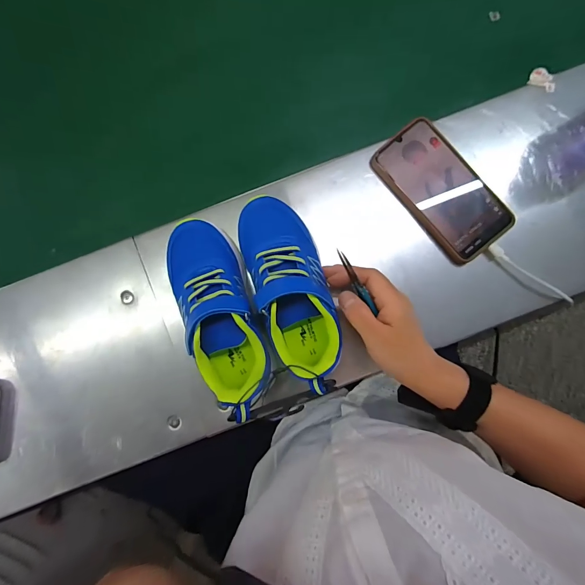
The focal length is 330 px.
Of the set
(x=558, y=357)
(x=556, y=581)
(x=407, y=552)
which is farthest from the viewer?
(x=558, y=357)

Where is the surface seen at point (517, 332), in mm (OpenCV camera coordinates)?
(697, 124, 1035)

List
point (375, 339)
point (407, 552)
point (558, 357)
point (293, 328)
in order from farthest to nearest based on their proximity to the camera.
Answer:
point (558, 357) > point (293, 328) > point (375, 339) > point (407, 552)

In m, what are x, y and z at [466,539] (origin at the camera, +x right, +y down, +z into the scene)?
(0.097, 0.138, 0.187)

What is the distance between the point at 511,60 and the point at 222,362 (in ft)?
1.593

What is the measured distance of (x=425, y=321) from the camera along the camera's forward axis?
0.378 meters

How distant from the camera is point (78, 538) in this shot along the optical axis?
621 millimetres

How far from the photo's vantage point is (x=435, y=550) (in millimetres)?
187

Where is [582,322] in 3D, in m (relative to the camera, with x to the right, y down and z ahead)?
(0.886, 0.091, 1.023)

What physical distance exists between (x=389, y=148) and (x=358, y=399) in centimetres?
29.9

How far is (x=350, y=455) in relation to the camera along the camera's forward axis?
27.1 centimetres

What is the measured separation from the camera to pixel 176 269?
1.108ft

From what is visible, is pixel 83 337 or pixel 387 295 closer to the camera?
pixel 387 295

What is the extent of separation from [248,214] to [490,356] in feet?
3.205

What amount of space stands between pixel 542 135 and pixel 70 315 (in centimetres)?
56.9

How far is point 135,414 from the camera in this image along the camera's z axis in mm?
377

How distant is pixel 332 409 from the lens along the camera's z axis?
405 millimetres

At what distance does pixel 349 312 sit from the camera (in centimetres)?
31.0

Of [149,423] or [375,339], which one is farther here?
[149,423]

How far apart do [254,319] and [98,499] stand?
634mm

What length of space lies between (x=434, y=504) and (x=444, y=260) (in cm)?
25.7

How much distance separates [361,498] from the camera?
227 mm

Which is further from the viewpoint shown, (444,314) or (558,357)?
(558,357)
